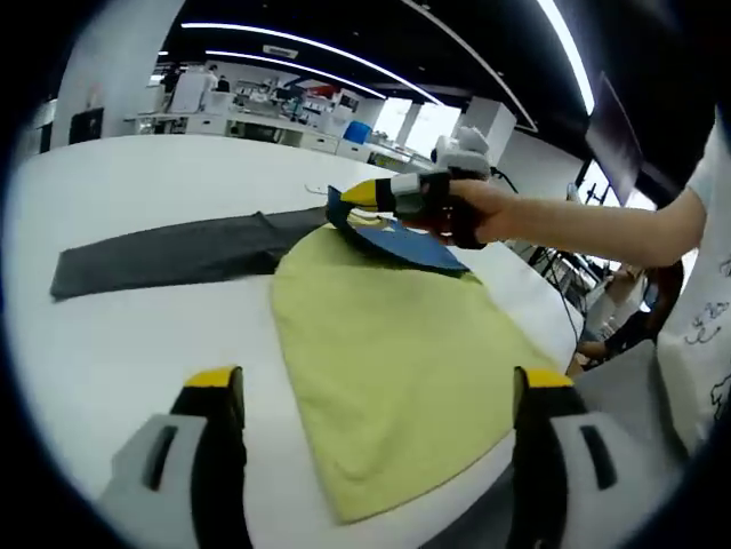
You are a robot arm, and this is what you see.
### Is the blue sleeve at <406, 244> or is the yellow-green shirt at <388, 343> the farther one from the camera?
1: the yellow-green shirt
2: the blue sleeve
2

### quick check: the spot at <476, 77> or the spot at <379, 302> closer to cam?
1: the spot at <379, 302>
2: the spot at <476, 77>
1

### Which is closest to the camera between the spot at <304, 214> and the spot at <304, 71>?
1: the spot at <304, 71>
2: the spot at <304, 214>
2

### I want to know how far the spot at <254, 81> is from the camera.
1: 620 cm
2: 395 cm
2

